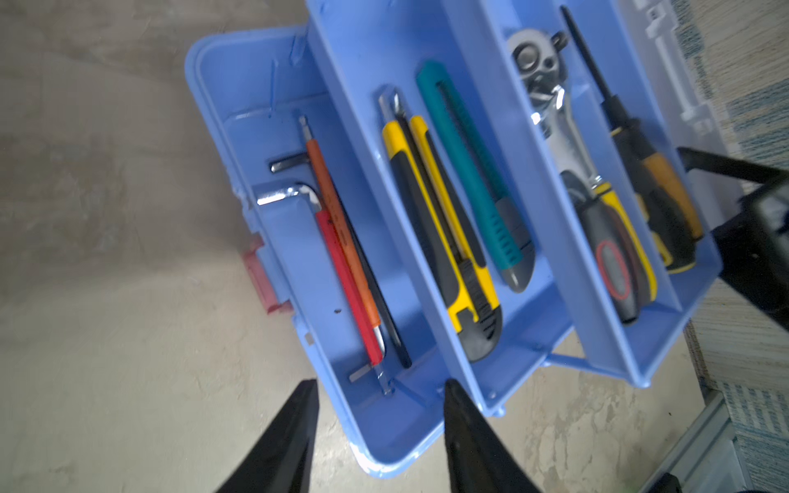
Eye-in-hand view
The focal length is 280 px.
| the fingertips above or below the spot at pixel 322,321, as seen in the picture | below |
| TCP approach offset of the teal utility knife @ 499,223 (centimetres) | 10.7 |
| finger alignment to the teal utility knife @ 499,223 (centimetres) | right: 8.3, up: 1.3 |
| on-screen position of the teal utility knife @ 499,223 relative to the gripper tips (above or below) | above |
